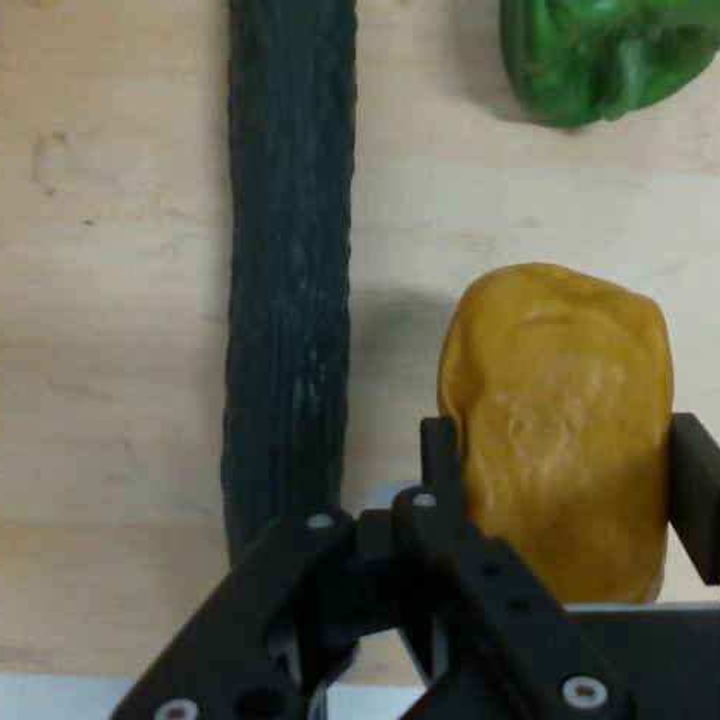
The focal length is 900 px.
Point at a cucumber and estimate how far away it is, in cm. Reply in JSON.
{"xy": [290, 270], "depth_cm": 25.6}
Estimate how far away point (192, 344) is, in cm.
28.7
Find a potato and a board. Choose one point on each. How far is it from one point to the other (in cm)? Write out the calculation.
Potato: at (555, 404), depth: about 17.9 cm
Board: at (83, 377), depth: about 28.4 cm
Offset across the image: about 13.1 cm
Depth offset = 28.4 - 17.9 = 10.5 cm
Distance = sqrt(offset across the image^2 + depth offset^2) = sqrt(13.1^2 + 10.5^2) = 16.8 cm
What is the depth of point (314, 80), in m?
0.265
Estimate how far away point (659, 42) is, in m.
0.278
